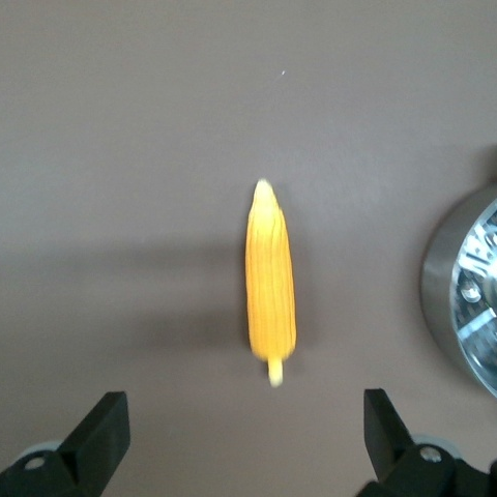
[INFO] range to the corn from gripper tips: 0.231 meters.
